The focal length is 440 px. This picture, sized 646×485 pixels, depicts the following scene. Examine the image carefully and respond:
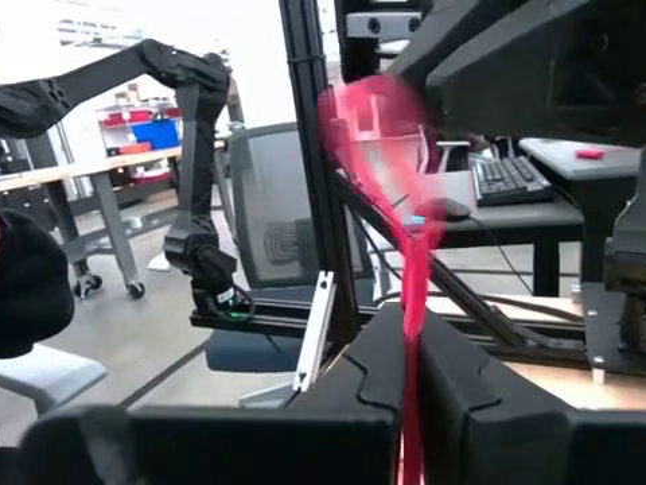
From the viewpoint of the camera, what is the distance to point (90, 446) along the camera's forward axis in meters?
0.037

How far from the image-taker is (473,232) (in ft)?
2.711

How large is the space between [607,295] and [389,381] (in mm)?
609

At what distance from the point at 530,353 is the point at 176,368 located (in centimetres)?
207.5

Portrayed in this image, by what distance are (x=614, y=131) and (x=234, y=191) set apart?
1.564 m

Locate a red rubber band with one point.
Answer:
(411, 256)

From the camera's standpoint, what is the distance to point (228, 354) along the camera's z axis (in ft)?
4.237

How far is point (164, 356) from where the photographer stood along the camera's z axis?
239.2cm

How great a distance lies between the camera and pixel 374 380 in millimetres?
65

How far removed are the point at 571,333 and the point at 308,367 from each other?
0.318 meters

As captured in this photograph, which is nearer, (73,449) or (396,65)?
(73,449)

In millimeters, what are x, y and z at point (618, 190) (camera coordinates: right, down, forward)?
(530, -93, 736)

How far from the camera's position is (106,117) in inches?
158.56

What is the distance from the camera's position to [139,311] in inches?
120.24

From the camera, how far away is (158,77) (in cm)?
62.8

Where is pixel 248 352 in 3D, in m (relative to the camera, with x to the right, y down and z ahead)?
(-0.212, 0.316, 1.279)

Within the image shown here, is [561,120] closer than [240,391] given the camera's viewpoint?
Yes

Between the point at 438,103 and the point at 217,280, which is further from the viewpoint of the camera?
the point at 217,280
